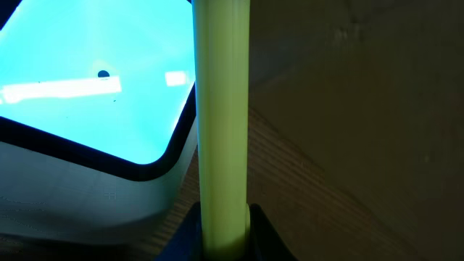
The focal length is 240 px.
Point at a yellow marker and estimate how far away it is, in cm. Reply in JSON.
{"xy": [221, 15], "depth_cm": 5.9}
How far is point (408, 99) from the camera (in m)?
0.203
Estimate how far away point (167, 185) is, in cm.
9.7
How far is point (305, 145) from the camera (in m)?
0.286
